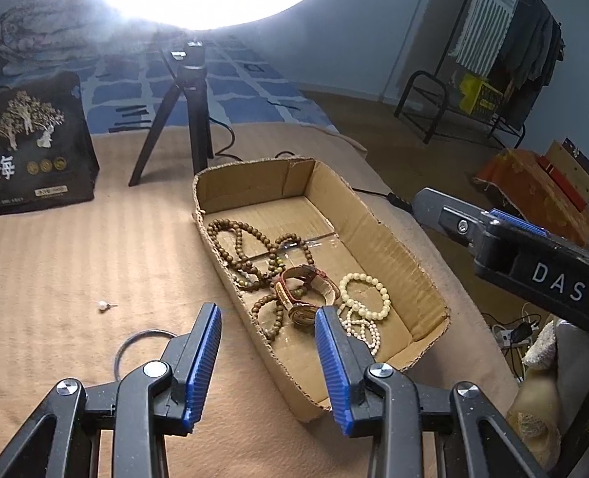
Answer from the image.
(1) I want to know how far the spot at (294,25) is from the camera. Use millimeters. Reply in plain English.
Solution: I'd say 1377 mm.
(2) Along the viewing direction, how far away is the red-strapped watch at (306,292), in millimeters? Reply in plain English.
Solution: 310 mm.
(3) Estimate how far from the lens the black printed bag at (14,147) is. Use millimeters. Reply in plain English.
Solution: The camera is 227 mm from the black printed bag at (14,147).
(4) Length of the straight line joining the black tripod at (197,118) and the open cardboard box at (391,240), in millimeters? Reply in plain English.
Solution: 250 mm
